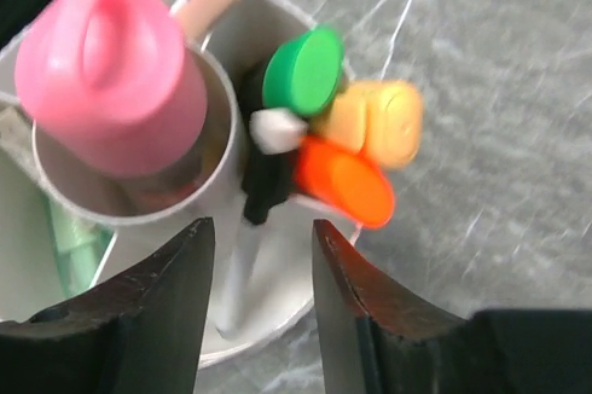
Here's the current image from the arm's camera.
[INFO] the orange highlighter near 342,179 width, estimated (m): 0.02
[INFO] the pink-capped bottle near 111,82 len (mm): 55
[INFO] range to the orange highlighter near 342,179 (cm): 13
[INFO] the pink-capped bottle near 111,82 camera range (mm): 103
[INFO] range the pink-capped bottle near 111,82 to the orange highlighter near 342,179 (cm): 7
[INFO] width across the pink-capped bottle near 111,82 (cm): 4
